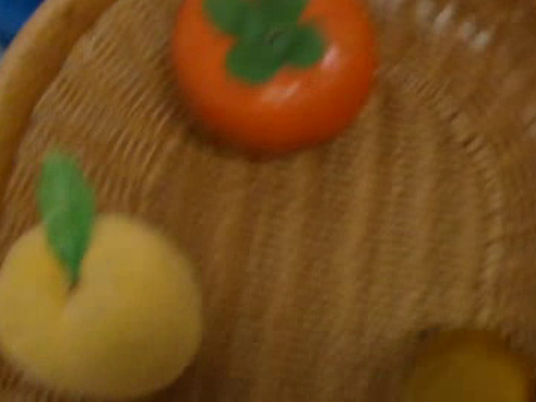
> Could you estimate how far the basket is from the camera? Report lengths in centimeters.
41.1 cm
> How far does the orange persimmon lie from the point of view of this shot? Report lengths in centimeters.
38.5 cm
> From this photo, how wide is the yellow fruit? Report lengths in centimeters.
8.1 cm
> At what distance from the camera does the yellow fruit appear? Report lengths in centimeters.
34.3 cm
